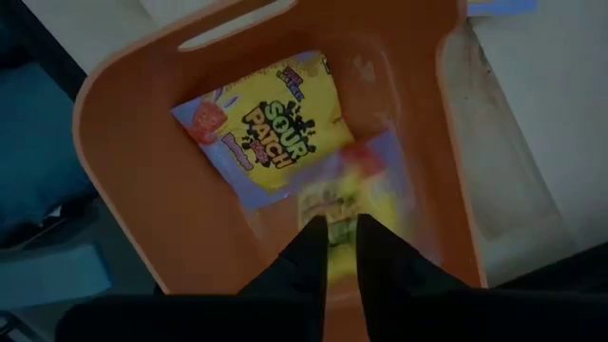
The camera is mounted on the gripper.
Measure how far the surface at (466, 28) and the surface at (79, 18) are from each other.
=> 0.212 m
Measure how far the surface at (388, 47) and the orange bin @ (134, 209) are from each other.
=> 0.138 m
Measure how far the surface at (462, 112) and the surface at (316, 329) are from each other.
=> 0.154 m
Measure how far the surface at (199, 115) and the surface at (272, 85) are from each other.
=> 0.042 m
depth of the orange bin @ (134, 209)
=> 0.129 m
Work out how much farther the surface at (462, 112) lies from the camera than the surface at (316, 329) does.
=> 0.111 m
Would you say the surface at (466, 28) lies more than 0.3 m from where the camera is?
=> no
